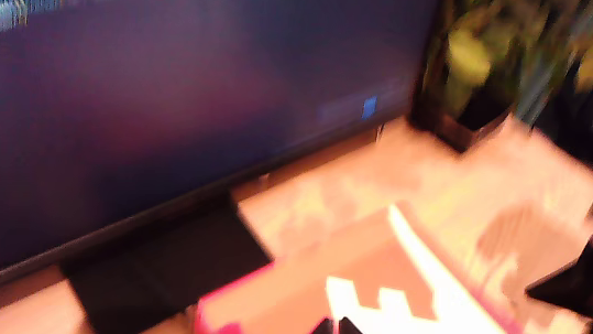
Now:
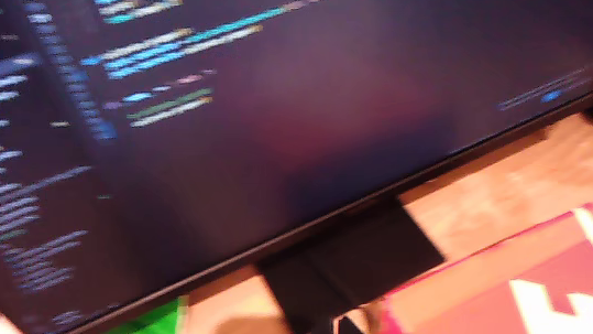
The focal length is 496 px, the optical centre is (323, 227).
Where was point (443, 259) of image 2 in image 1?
[271, 259]
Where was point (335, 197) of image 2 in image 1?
[142, 193]
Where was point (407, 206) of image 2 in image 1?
[237, 205]
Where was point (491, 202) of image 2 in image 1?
[321, 201]
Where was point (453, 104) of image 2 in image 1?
[268, 100]
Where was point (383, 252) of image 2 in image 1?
[210, 253]
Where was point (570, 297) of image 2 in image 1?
[376, 291]
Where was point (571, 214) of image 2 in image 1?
[383, 211]
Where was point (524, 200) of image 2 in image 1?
[352, 200]
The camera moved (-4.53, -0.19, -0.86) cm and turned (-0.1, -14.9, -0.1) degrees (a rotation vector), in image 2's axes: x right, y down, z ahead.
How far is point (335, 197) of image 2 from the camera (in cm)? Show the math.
Match in image 1: (142, 193)
Lens distortion: small
Corrected for the turn = (142, 193) rotated by (0.1, 14.9, 0.1) degrees = (278, 194)
Shift in x = 278 − 335 = -57 px
Pixels from centre = 278 − 323 = -45 px
Depth = (focal length × move right − pixels from centre × move ahead) / shift = (496 × (-4.53) − (-45) × (-0.86)) / (-57) = (-2246.88 − 38.7) / (-57) = -2285.58 / (-57) = 40.1 cm
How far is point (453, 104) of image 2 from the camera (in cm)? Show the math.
Match in image 1: (268, 100)
Lens distortion: small
Corrected for the turn = (268, 100) rotated by (0.1, 14.9, 0.1) degrees = (398, 98)
Shift in x = 398 − 453 = -55 px
Pixels from centre = 398 − 323 = 75 px
Depth = (focal length × move right − pixels from centre × move ahead) / shift = (496 × (-4.53) − 75 × (-0.86)) / (-55) = (-2246.88 − (-64.5)) / (-55) = -2182.38 / (-55) = 39.7 cm
